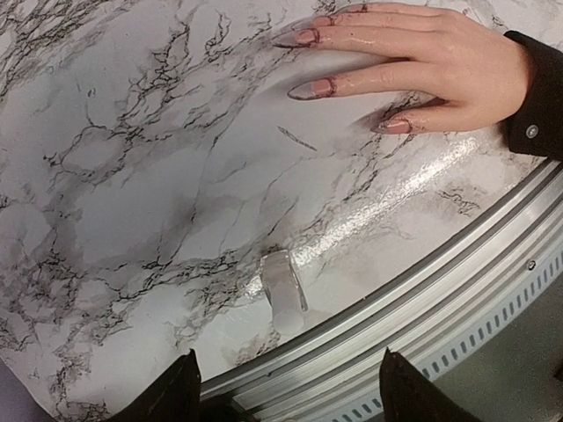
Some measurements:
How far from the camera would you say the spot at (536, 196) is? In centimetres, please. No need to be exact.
Approximately 20 cm.
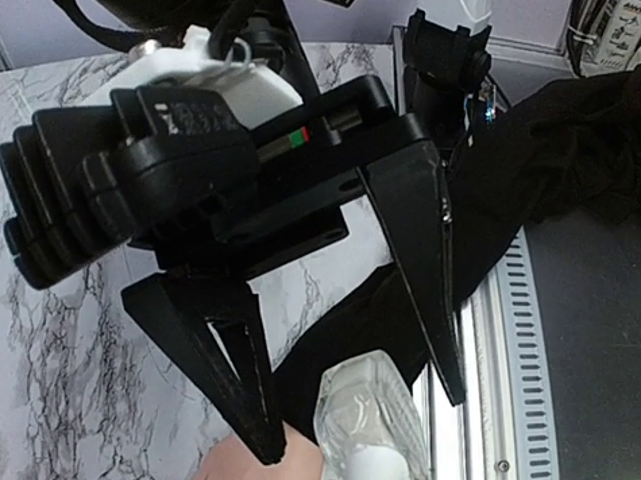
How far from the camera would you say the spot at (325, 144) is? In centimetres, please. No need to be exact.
Approximately 14 cm.
